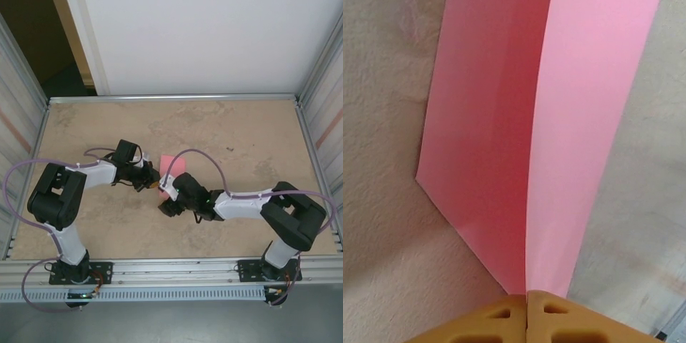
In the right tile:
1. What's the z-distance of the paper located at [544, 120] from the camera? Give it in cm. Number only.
9.7
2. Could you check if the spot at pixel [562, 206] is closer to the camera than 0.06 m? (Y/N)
N
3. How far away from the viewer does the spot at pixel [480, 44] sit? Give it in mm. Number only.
78
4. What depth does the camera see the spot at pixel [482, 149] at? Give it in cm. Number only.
8.5
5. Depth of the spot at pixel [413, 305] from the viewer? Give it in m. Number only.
0.112
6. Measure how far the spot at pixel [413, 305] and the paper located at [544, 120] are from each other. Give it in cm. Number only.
6.8
